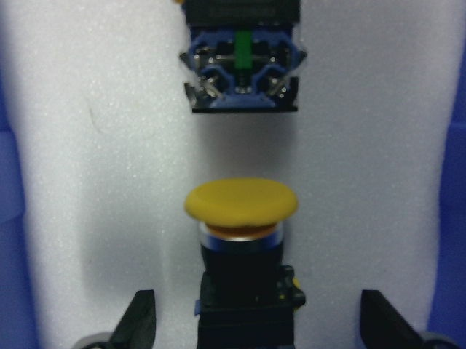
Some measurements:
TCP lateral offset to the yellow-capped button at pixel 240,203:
left by 1 cm
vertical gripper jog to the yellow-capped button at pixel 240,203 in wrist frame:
up by 5 cm
